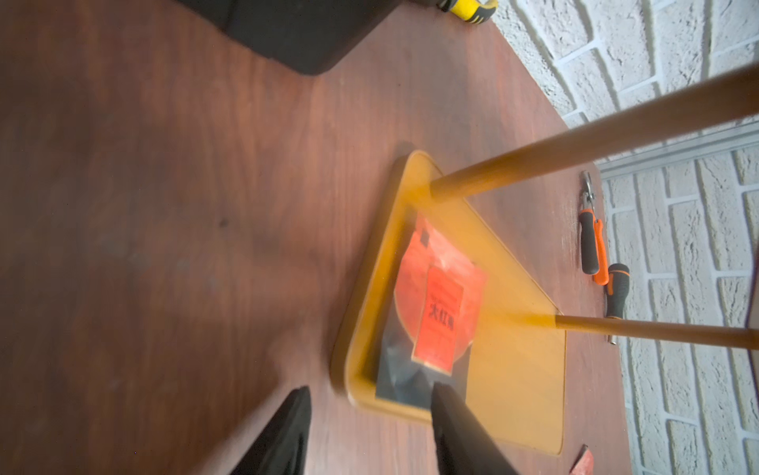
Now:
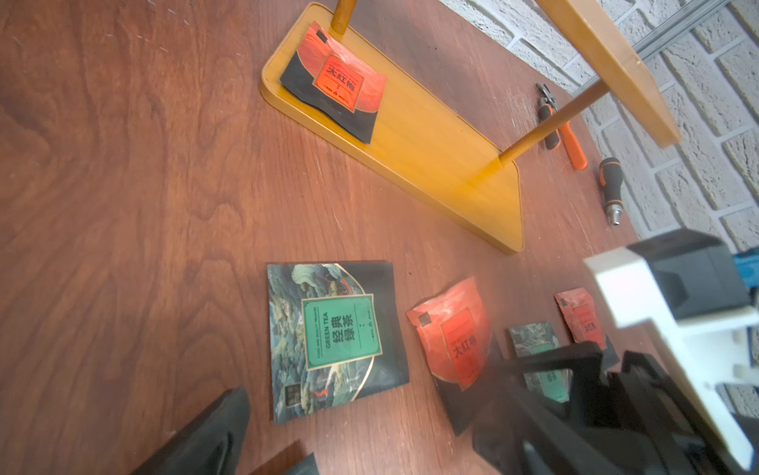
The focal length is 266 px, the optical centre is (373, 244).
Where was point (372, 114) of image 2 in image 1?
[467, 350]
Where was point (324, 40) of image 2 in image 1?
[426, 243]
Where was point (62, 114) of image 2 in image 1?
out of view
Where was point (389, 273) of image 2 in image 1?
out of view
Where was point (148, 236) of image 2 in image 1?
out of view
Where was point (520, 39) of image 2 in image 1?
[579, 112]
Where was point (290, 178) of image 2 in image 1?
out of view
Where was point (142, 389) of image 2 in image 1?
out of view
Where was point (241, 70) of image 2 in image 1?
[307, 346]
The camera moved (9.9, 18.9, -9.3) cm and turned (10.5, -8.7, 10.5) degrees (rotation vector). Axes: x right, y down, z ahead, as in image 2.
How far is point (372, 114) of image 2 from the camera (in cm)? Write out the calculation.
Match in image 1: (467, 350)
Lens distortion: small, but non-square pixels can throw off triangulation
Depth by eye ~ 23.9 cm
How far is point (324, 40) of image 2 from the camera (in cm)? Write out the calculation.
Match in image 1: (426, 243)
Lens distortion: small, but non-square pixels can throw off triangulation
Depth by eye ~ 23.7 cm
